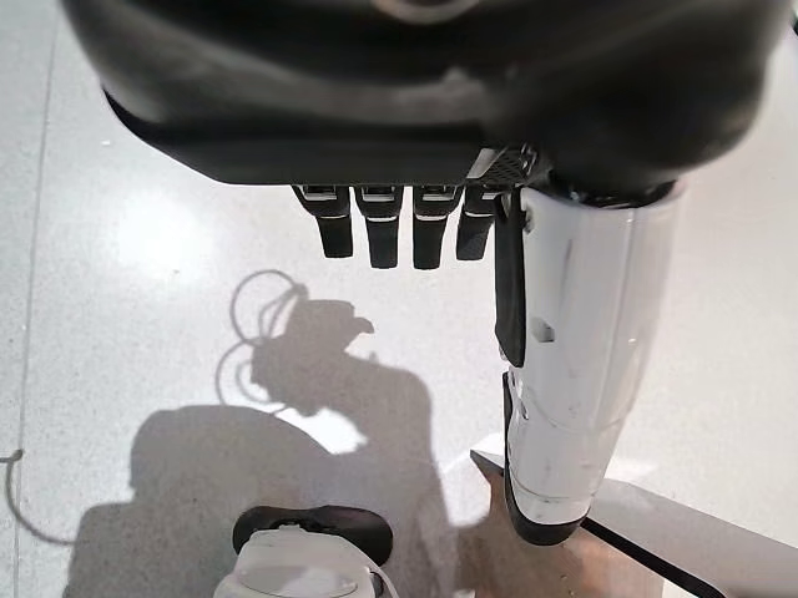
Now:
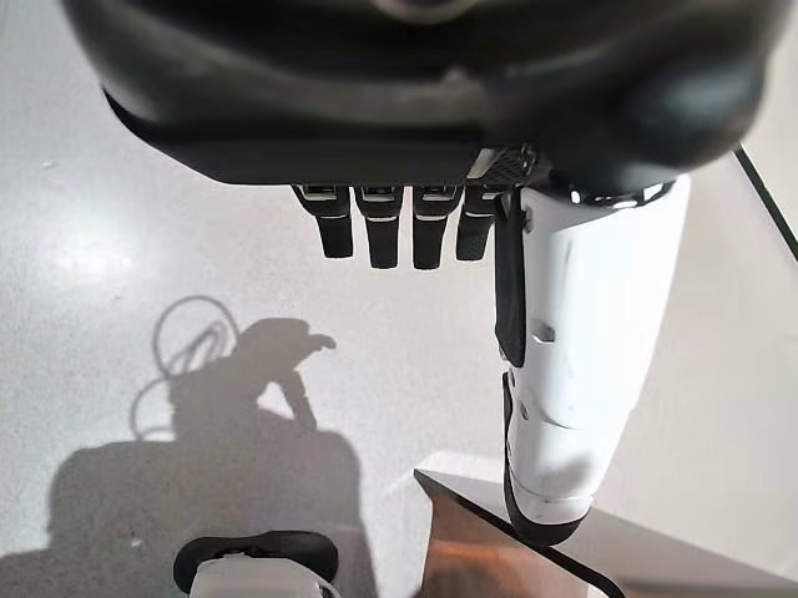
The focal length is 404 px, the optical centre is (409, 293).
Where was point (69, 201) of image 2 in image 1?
[128, 178]
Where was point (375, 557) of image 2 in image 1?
[431, 537]
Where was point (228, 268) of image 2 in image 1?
[280, 241]
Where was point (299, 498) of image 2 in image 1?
[353, 474]
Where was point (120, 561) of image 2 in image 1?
[183, 525]
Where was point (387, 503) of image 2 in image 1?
[442, 483]
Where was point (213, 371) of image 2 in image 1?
[269, 346]
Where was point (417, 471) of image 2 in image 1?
[473, 452]
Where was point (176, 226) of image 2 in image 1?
[228, 200]
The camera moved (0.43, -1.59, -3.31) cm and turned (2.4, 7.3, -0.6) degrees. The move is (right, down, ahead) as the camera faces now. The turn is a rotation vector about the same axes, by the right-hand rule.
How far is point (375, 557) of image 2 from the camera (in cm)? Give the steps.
In image 1: (431, 537)
Lens distortion: small
Without the rotation = (431, 537) rotated by (-2.4, -7.3, 0.6) degrees = (377, 561)
Parallax in y = 561 - 557 = 4 px, too small to triangulate
Depth ≈ 54.1 cm
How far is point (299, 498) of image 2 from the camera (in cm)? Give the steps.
In image 1: (353, 474)
Lens distortion: small
Without the rotation = (353, 474) rotated by (-2.4, -7.3, 0.6) degrees = (295, 499)
Parallax in x = 295 - 299 = -4 px, too small to triangulate
Depth ≈ 52.8 cm
